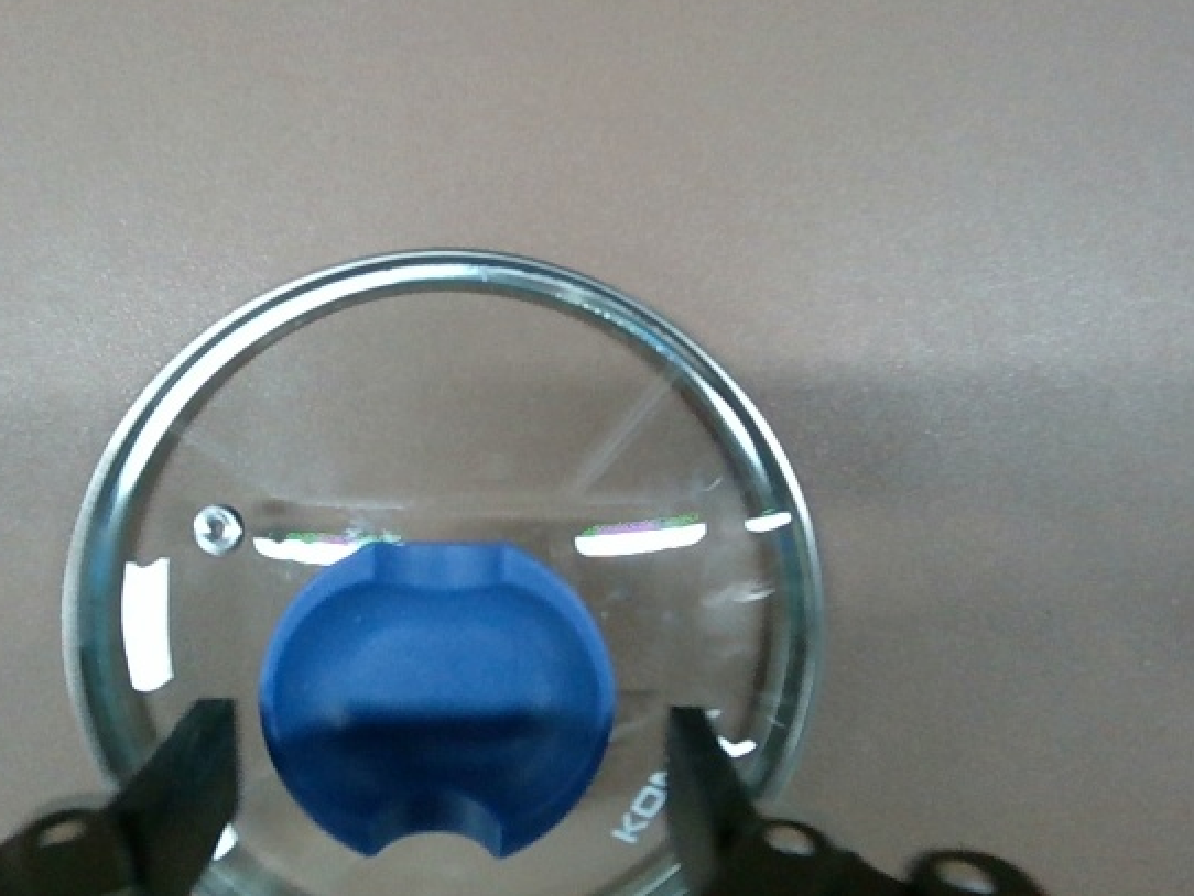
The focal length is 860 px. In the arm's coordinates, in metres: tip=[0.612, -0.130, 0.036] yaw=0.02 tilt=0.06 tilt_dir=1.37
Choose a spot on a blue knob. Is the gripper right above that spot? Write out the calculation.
Blue knob: at (437, 687)
Going straight down, the gripper lands at: (451, 765)
Offset right in the picture ≈ -0.002 m
Offset up in the picture ≈ 0.021 m
Picture right, in the arm's axes = (cos(yaw), sin(yaw)) = (cos(0.02), sin(0.02)) = (1.000, 0.020)
Picture up, in the arm's axes = (-sin(yaw), cos(yaw)) = (-0.020, 1.000)
Move = offset right × picture right + offset up × picture up = -0.002 × (1.000, 0.020) + 0.021 × (-0.020, 1.000) = (-0.002, 0.021) m
New position = tip + move = (0.612, -0.130) + (-0.002, 0.021) = (0.610, -0.109) m
Distance to move = √((-0.002)² + 0.021²) = 0.021 m
Lined up (within 0.02 m)? 0.021 ≥ 0.02, so no
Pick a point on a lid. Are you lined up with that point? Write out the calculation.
Lid: at (441, 505)
Going straight down, the gripper lands at: (451, 765)
Offset right in the picture ≈ -0.004 m
Offset up in the picture ≈ 0.047 m
Picture right, in the arm's axes = (cos(yaw), sin(yaw)) = (cos(0.02), sin(0.02)) = (1.000, 0.020)
Picture up, in the arm's axes = (-sin(yaw), cos(yaw)) = (-0.020, 1.000)
Move = offset right × picture right + offset up × picture up = -0.004 × (1.000, 0.020) + 0.047 × (-0.020, 1.000) = (-0.005, 0.047) m
New position = tip + move = (0.612, -0.130) + (-0.005, 0.047) = (0.607, -0.083) m
Distance to move = √((-0.005)² + 0.047²) = 0.047 m
Lined up (within 0.02 m)? 0.047 ≥ 0.02, so no
